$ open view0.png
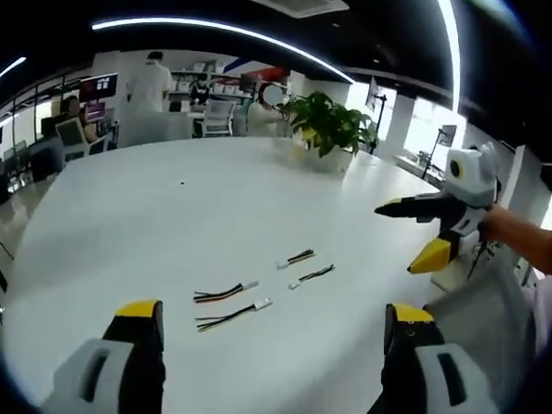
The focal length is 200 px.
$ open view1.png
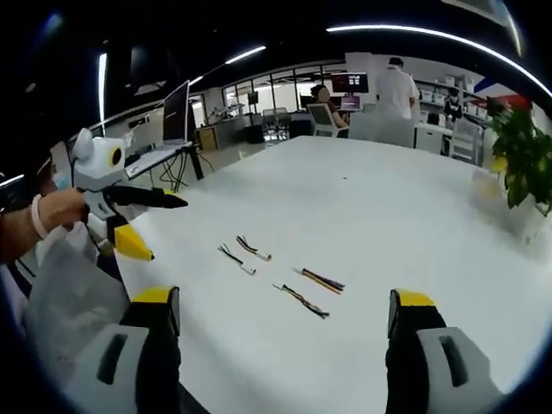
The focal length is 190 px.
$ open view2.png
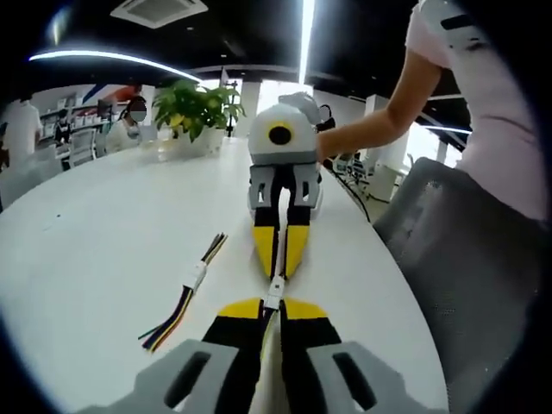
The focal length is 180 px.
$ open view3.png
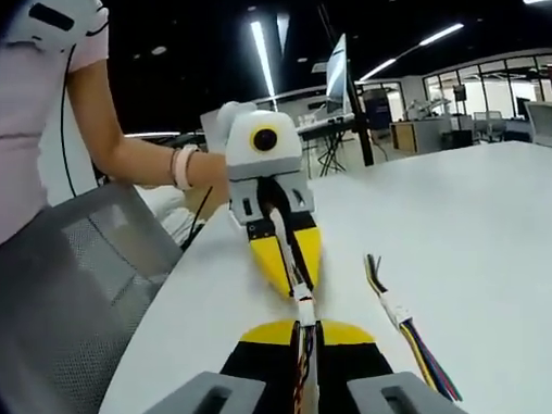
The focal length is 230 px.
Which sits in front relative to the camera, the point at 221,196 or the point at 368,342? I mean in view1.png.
the point at 368,342
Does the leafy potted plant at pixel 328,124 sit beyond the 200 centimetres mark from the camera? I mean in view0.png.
no
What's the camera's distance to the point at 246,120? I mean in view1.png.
approx. 467.4 centimetres
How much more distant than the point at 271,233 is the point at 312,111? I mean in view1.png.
approx. 187.6 centimetres
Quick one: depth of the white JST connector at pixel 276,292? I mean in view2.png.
approx. 13.5 centimetres
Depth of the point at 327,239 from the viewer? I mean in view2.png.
approx. 24.8 centimetres
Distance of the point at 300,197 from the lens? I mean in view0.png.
approx. 52.7 centimetres
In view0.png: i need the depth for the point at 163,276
approx. 23.2 centimetres
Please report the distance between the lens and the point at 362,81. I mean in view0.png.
approx. 439.3 centimetres
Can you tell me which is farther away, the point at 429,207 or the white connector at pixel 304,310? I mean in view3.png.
the point at 429,207
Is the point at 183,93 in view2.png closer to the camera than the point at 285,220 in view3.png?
no
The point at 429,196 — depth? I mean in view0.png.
approx. 21.6 centimetres
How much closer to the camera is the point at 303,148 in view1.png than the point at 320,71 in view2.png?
242.0 centimetres
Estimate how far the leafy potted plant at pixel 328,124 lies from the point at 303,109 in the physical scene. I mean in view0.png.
approx. 13.3 centimetres
